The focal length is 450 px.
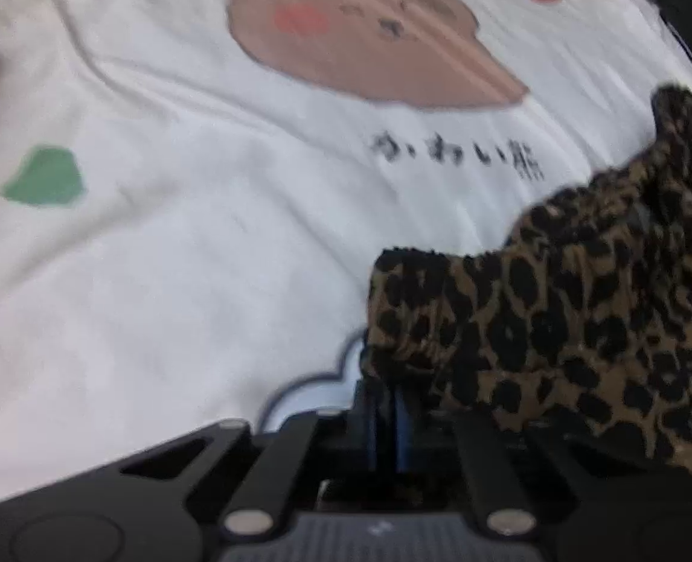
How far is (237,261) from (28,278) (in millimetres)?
104

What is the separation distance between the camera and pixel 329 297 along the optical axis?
0.19 metres

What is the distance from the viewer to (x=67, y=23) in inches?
9.01

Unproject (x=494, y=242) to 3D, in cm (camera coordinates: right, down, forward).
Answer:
(7.4, -1.9, 21.4)

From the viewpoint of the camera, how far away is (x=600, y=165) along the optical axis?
0.25m

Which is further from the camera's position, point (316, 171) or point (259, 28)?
point (259, 28)

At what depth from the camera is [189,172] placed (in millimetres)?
204

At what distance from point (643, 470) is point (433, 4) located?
1.160 feet

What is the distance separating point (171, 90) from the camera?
22.3 centimetres

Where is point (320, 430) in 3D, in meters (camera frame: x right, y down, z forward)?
(-0.006, 0.034, 0.097)

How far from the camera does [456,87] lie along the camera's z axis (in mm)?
260

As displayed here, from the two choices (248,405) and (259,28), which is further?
(259,28)

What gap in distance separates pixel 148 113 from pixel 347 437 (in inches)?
8.11

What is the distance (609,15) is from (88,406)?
0.57m

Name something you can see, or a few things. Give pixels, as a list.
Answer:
- leopard-print garment (626, 317)

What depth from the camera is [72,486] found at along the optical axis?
5.9 cm

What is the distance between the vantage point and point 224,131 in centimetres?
21.7
